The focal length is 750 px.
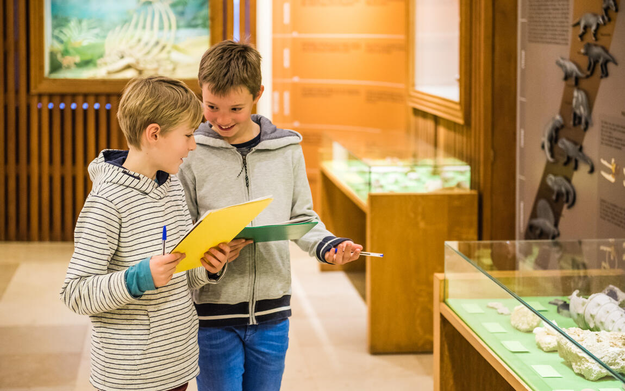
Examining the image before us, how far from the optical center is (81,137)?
8070mm

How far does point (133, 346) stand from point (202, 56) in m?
0.89

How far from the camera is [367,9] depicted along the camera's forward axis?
8.09 metres

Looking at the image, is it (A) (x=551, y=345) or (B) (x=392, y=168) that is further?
(B) (x=392, y=168)

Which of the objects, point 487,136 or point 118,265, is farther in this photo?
point 487,136

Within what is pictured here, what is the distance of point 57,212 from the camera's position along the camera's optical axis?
26.7 ft

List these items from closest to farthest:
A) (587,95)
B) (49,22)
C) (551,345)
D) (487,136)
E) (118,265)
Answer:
(118,265) < (551,345) < (587,95) < (487,136) < (49,22)

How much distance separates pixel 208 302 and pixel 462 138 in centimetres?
344

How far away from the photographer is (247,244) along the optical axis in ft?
6.99

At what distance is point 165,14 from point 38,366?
4.63 meters

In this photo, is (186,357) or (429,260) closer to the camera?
(186,357)

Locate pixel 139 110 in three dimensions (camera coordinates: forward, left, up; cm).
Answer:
(195, 45, 22)

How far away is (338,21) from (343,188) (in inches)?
123

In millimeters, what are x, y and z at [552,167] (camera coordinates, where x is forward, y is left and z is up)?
(4219, -1348, 157)

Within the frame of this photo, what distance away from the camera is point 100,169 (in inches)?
77.4

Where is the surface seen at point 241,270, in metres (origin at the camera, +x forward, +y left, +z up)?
(2.32, 0.22, -0.23)

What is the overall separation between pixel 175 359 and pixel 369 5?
662 centimetres

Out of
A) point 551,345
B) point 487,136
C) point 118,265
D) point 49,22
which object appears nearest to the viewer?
point 118,265

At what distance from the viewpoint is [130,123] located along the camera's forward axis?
77.4 inches

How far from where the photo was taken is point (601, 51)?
363 centimetres

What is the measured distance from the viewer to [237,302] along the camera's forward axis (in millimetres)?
2297

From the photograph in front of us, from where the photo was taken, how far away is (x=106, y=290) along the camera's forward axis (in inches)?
71.8

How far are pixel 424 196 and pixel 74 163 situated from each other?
15.6 ft
